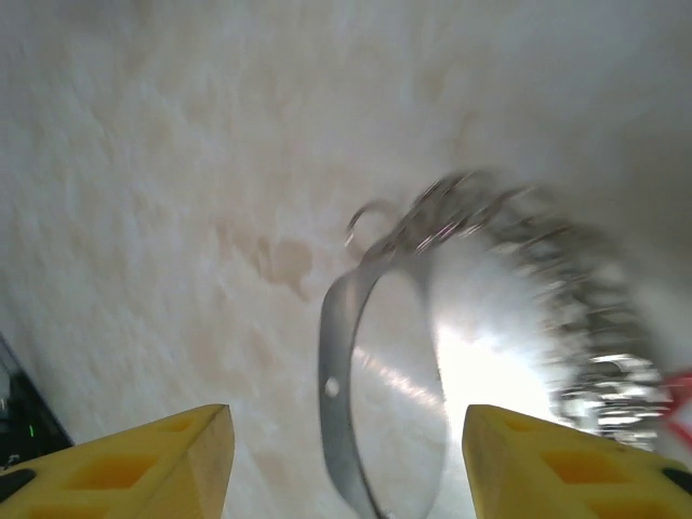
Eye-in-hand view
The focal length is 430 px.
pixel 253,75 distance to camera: 0.221 m
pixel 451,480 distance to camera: 0.170 m
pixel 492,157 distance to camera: 0.151 m
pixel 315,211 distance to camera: 0.203 m
